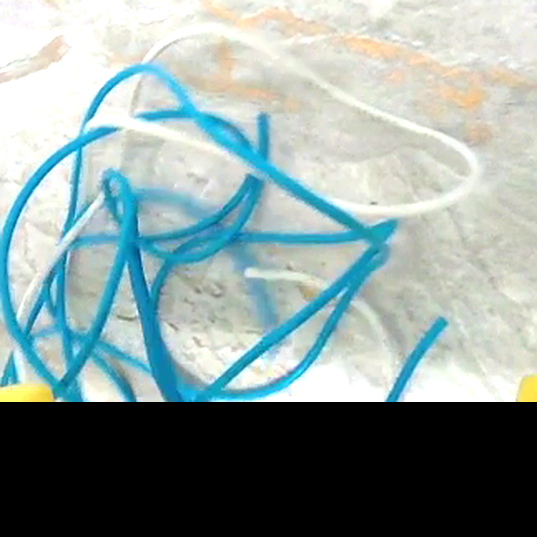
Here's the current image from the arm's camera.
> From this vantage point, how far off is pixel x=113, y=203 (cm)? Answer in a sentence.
That's 15.2 centimetres.
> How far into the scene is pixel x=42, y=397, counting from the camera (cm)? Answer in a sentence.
That's 9.2 centimetres.
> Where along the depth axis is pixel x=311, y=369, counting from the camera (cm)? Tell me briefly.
About 13.6 centimetres from the camera.
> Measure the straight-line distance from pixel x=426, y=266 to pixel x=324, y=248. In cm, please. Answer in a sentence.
It's about 2.1 centimetres.
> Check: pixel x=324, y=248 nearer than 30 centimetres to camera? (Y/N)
Y.
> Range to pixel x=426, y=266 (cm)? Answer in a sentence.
I'd estimate 12.5 centimetres.
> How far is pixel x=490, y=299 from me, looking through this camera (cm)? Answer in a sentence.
The depth is 12.1 centimetres.
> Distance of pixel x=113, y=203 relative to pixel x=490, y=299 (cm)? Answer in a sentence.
That's roughly 8.5 centimetres.
